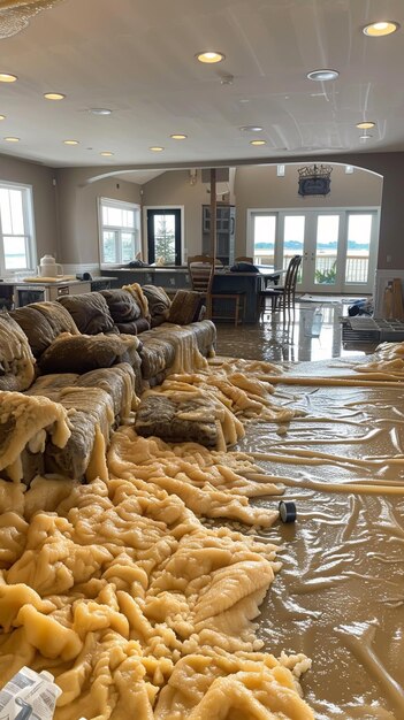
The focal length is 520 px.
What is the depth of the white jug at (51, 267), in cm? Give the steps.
Endpoints: (37, 268), (62, 268)
Physical size ≈ 32.4 cm
Size in the image = 62 − 37 = 25 px
Depth = focal length × physical size / size in the image = 520 × 32.4 / 25 = 673.9 cm
